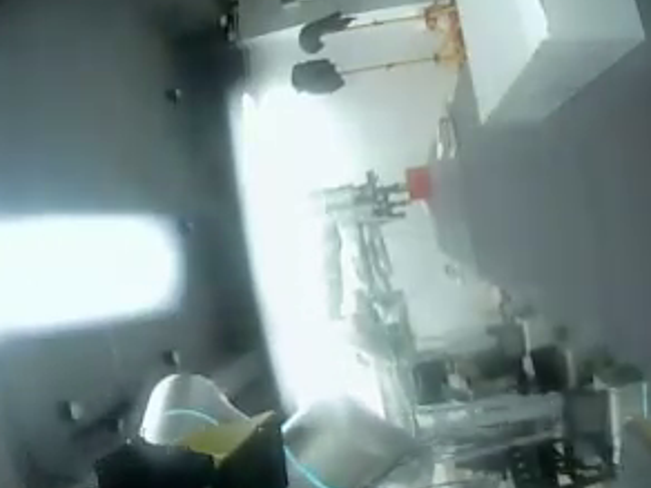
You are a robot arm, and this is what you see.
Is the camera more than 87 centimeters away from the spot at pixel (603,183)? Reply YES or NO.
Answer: NO
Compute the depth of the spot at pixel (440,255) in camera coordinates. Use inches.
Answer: The spot at pixel (440,255) sits about 168.6 inches away.
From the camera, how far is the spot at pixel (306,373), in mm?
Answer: The spot at pixel (306,373) sits about 4811 millimeters away.
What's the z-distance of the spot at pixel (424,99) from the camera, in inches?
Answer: 180.9 inches.
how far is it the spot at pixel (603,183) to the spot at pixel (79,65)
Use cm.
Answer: That's roughly 334.2 centimeters.
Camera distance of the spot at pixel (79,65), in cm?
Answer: The spot at pixel (79,65) sits about 281.0 centimeters away.
